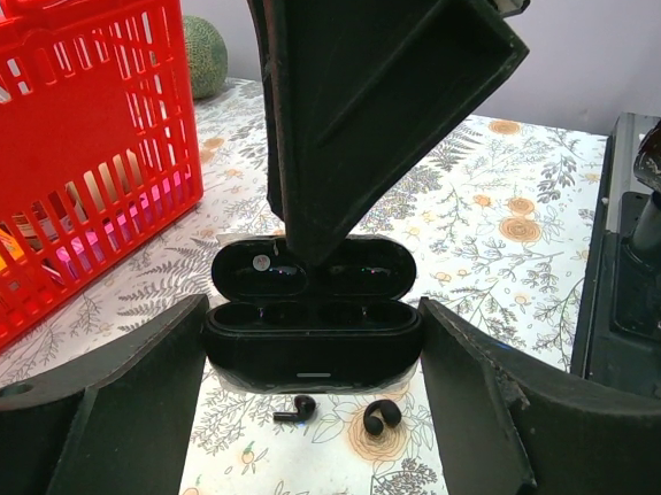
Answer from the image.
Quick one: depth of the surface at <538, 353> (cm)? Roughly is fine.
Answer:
35
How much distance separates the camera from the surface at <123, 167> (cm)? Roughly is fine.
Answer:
40
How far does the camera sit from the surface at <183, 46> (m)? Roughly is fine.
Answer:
0.40
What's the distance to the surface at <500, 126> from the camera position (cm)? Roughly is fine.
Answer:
62
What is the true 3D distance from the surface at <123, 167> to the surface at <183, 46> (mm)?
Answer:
120
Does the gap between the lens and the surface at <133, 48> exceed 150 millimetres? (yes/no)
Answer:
Yes
